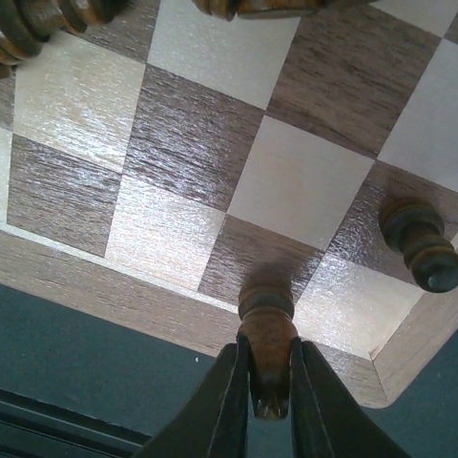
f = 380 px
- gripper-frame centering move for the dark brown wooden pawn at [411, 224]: 3 centimeters to the right and 3 centimeters up
